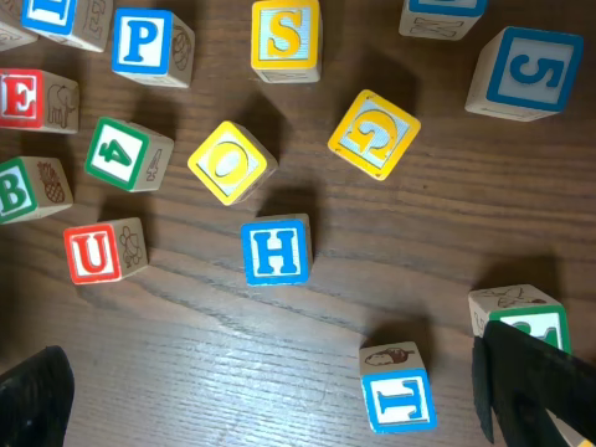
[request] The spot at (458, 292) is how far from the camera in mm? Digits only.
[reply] 213
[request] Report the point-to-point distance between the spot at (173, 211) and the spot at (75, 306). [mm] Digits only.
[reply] 91
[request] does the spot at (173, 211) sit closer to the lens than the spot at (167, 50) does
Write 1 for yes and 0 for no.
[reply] 0
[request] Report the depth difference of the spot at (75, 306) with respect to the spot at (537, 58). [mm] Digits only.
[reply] 72
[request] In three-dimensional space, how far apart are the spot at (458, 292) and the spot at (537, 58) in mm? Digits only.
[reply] 111
